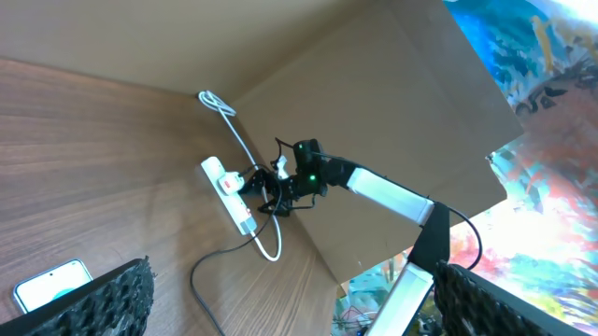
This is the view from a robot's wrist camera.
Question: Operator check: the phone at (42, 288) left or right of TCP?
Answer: left

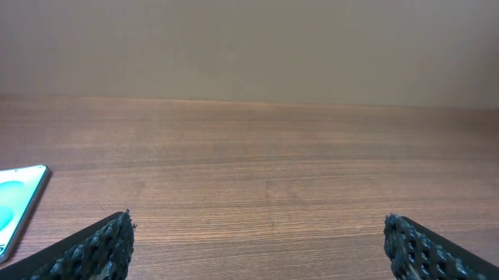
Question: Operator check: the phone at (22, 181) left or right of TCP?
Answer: left

